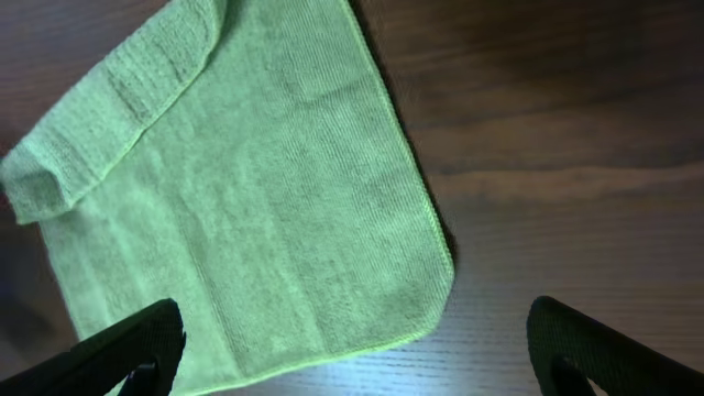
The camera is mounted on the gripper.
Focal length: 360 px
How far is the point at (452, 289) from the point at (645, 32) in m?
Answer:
0.154m.
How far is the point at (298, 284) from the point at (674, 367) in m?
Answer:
0.190m.
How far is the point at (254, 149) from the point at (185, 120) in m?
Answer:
0.057m.
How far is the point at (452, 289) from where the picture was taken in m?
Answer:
0.199m.
